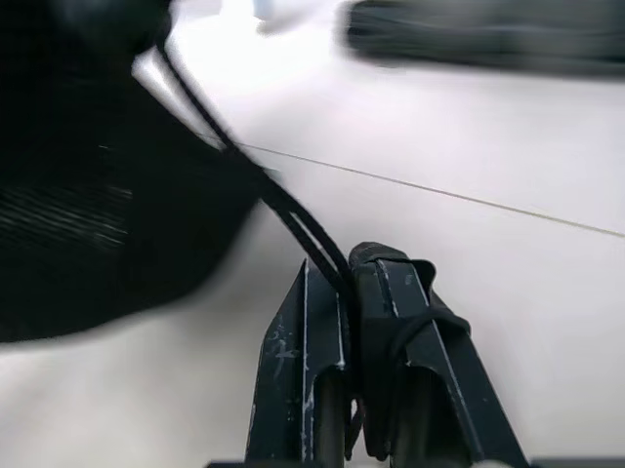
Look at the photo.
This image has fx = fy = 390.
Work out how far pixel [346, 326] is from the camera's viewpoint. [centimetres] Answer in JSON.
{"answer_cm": 6.5}
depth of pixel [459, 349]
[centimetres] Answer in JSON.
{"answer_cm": 6.1}
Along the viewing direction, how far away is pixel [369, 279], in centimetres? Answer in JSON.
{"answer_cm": 7.1}
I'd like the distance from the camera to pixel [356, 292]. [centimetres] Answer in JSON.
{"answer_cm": 7.0}
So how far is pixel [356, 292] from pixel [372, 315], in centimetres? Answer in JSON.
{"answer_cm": 0.7}
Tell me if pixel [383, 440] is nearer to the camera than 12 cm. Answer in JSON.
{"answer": true}
